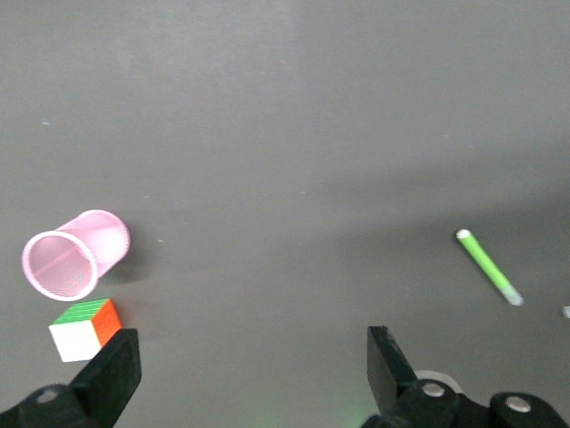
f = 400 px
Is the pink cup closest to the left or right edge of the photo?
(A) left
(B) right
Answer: (A)
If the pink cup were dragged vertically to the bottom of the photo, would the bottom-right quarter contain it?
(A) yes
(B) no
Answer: (B)
